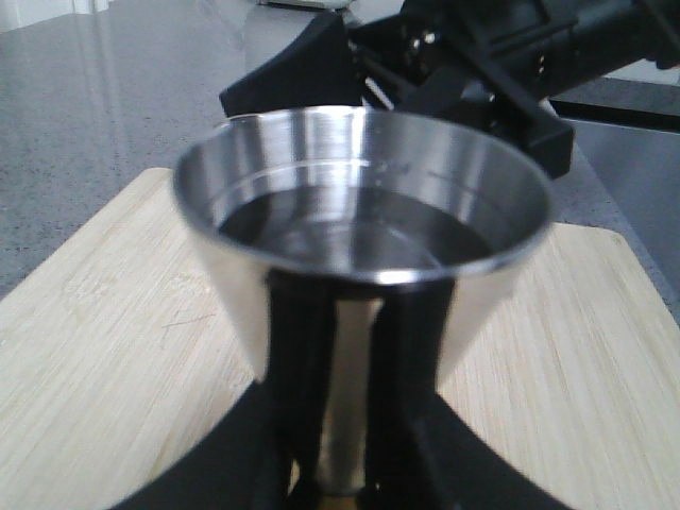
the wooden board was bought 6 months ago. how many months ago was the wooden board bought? the wooden board was bought 6 months ago.
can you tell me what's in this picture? a shiny metal cup is held up close over a light wooden board on a dark speckled counter, with a black robotic gripper in the background.
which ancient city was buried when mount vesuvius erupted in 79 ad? pompeii
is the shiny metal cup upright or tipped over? upright
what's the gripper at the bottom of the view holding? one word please cup
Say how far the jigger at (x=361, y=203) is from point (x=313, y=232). 0.4 inches.
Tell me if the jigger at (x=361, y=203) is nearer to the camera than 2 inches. No.
